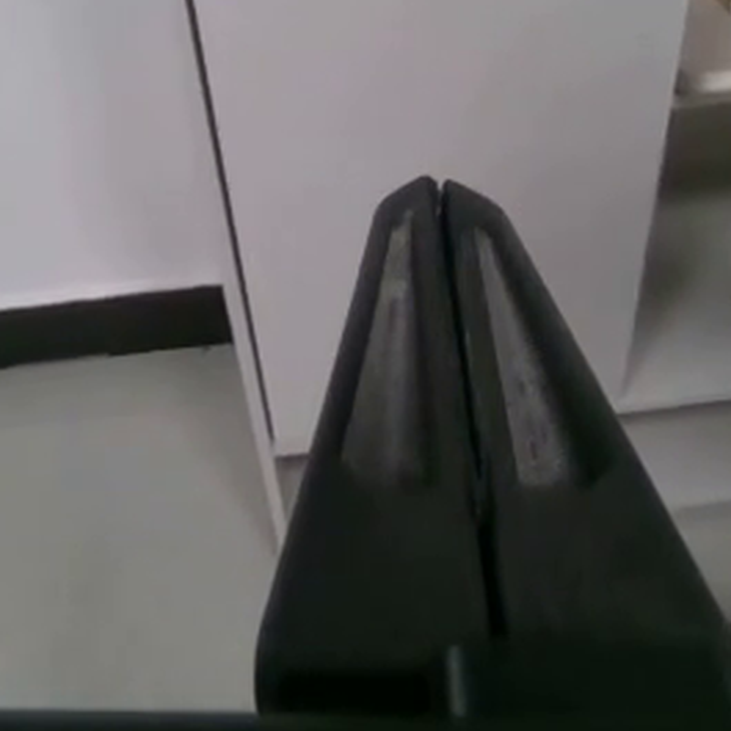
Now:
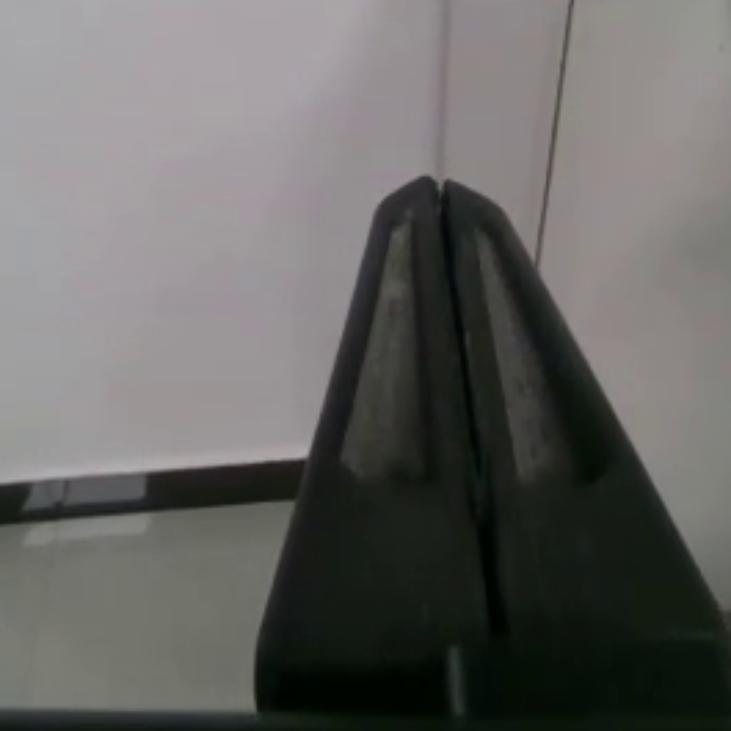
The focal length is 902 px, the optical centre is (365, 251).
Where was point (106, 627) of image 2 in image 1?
out of view
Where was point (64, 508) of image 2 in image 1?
out of view
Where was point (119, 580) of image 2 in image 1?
out of view
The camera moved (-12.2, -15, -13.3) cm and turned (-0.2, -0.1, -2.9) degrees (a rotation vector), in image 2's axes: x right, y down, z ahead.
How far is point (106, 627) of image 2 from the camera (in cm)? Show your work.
In image 1: out of view, so can't triangulate
Depth by eye ~ 67.4 cm
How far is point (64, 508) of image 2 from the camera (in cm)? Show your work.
In image 1: out of view, so can't triangulate
Depth by eye ~ 74.5 cm
